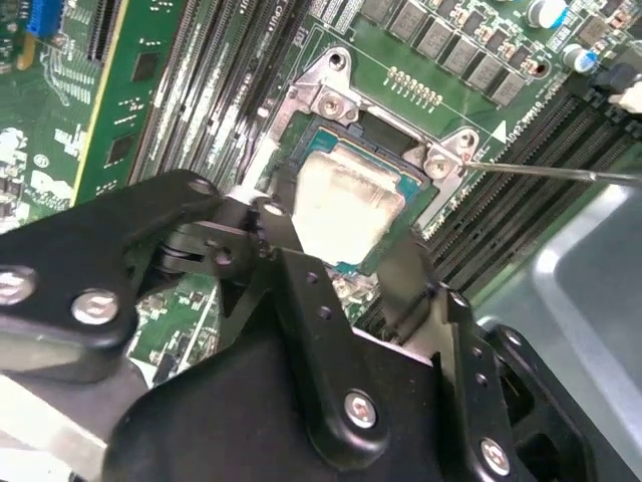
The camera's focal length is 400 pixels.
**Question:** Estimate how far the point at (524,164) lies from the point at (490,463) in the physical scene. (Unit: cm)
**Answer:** Best guess: 12.1cm.

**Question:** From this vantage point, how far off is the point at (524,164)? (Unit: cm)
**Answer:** I'd say 15.2cm.

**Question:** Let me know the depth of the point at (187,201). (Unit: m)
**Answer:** Approximately 0.096m.

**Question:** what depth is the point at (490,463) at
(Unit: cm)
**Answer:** It's about 6.5cm away.

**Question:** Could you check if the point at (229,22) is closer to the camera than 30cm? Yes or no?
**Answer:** Yes.

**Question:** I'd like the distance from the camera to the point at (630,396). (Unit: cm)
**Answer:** Maybe 12.4cm.

